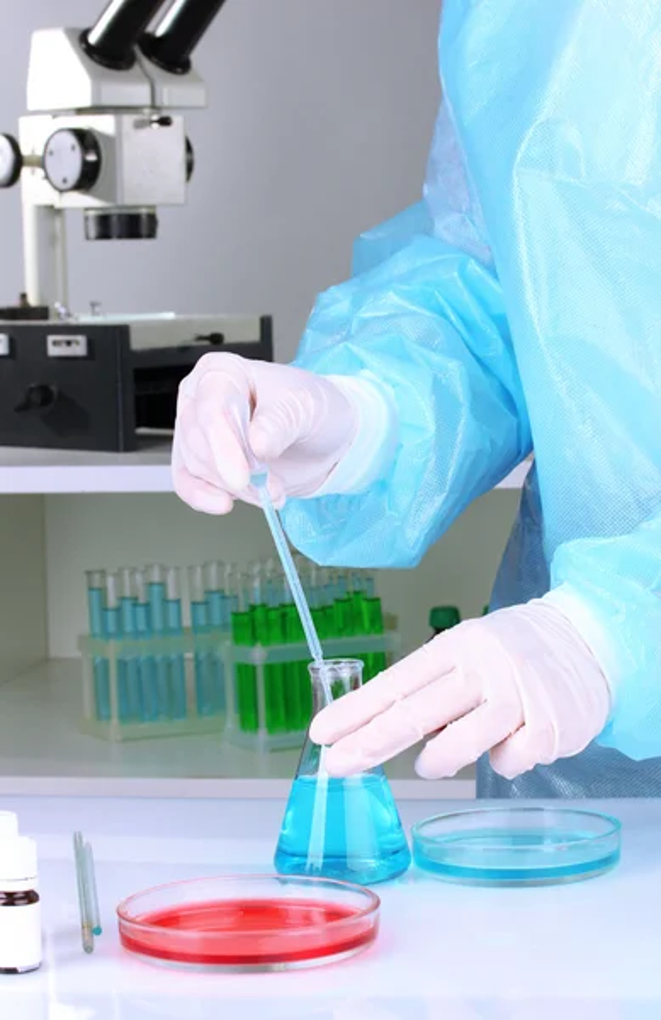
Find the depth of the petri dish with red liquid at (250, 923). Tell me briefly.
Answer:
I'd say 39.1 inches.
I want to know how far the test tube at (216, 624) is from the camera. Tell me briefly.
Answer:
It's about 79.0 inches away.
At what distance from the camera does the glass stirring rod at (282, 551) appear? Tell me briefly.
Answer:
It's 42.7 inches away.
Compared with the white latex glove at (474, 701), is pixel (374, 327) farther from the camera? (yes/no)
Answer:
yes
Range to the erlenmeyer flask at (340, 808)? Tell me briefly.
Answer:
Roughly 40.8 inches.
How far apart, point to point, are the glass stirring rod at (282, 551) and the test tube at (216, 624)? Tell me briefly.
Answer:
My estimate is 36.5 inches.
Tell me the distance from the viewpoint to pixel (544, 320). Tell me briefly.
Answer:
Depth: 46.7 inches.
